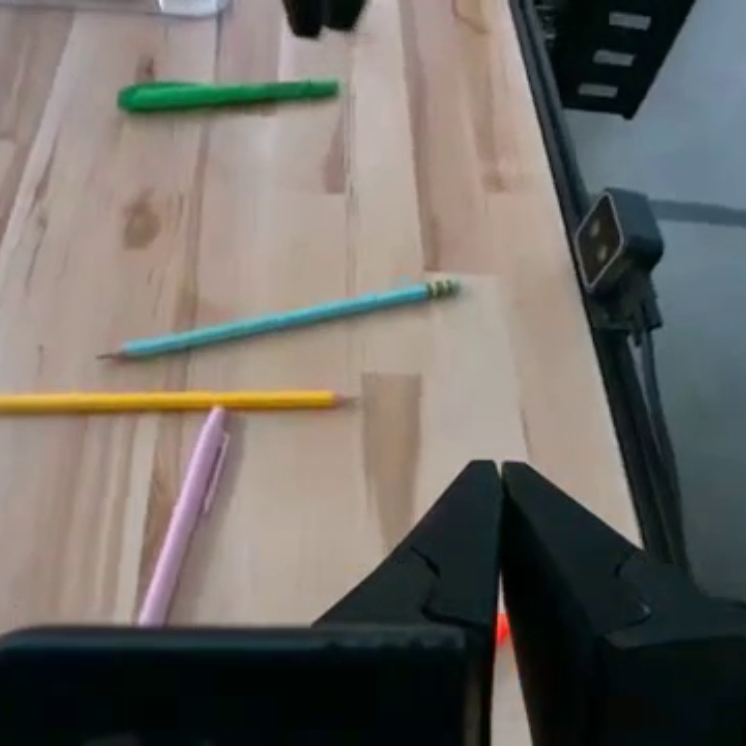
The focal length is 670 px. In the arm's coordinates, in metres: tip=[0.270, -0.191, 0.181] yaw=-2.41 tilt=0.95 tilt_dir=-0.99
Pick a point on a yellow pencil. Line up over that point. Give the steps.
Yellow pencil: pixel (77, 403)
Where the gripper would land: (373, 691)
Offset right in the image ≈ -0.142 m
Offset up in the image ≈ 0.114 m
Image right, in the arm's axes = (cos(yaw), sin(yaw)) = (cos(-2.41), sin(-2.41)) = (-0.744, -0.668)
Image up, in the arm's axes = (-sin(yaw), cos(yaw)) = (0.668, -0.744)
Move = offset right · image right + offset up · image up = -0.142 · (-0.744, -0.668) + 0.114 · (0.668, -0.744) = (0.182, 0.010) m
Goal = tip + move = (0.270, -0.191) + (0.182, 0.010) = (0.452, -0.181) m
Distance to move = √(0.182² + 0.010²) = 0.182 m
Lined up before moving (within 0.02 m)? 0.182 ≥ 0.02, so no
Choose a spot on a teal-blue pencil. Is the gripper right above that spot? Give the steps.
Teal-blue pencil: pixel (146, 349)
Where the gripper would land: (373, 691)
Offset right in the image ≈ -0.121 m
Offset up in the image ≈ 0.147 m
Image right, in the arm's axes = (cos(yaw), sin(yaw)) = (cos(-2.41), sin(-2.41)) = (-0.744, -0.668)
Image up, in the arm's axes = (-sin(yaw), cos(yaw)) = (0.668, -0.744)
Move = offset right · image right + offset up · image up = -0.121 · (-0.744, -0.668) + 0.147 · (0.668, -0.744) = (0.188, -0.029) m
Goal = tip + move = (0.270, -0.191) + (0.188, -0.029) = (0.458, -0.220) m
Distance to move = √(0.188² + (-0.029)²) = 0.190 m
Lined up (within 0.02 m)? 0.190 ≥ 0.02, so no
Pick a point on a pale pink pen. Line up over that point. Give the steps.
Pale pink pen: pixel (210, 446)
Where the gripper would land: (373, 691)
Offset right in the image ≈ -0.081 m
Offset up in the image ≈ 0.098 m
Image right, in the arm's axes = (cos(yaw), sin(yaw)) = (cos(-2.41), sin(-2.41)) = (-0.744, -0.668)
Image up, in the arm's axes = (-sin(yaw), cos(yaw)) = (0.668, -0.744)
Move = offset right · image right + offset up · image up = -0.081 · (-0.744, -0.668) + 0.098 · (0.668, -0.744) = (0.126, -0.019) m
Goal = tip + move = (0.270, -0.191) + (0.126, -0.019) = (0.396, -0.210) m
Distance to move = √(0.126² + (-0.019)²) = 0.127 m
Lined up before moving (within 0.02 m)? 0.127 ≥ 0.02, so no
